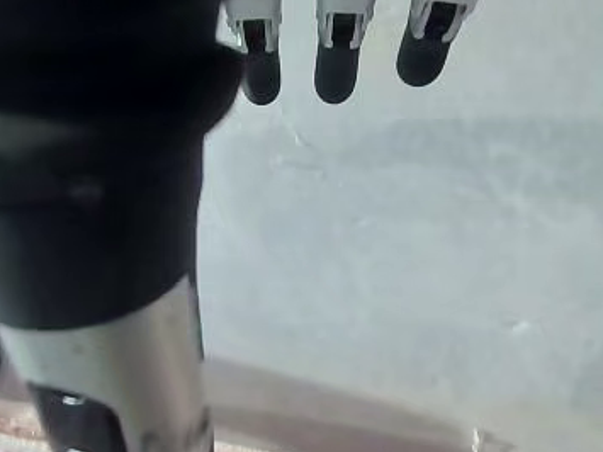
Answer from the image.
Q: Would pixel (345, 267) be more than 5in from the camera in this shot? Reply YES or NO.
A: YES.
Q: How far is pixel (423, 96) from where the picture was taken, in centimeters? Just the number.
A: 23.4
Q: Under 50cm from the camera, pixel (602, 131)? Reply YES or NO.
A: YES.
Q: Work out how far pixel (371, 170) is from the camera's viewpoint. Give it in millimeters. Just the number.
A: 231
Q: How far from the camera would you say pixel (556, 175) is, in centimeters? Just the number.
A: 23.6
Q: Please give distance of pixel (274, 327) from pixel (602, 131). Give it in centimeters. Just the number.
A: 16.7
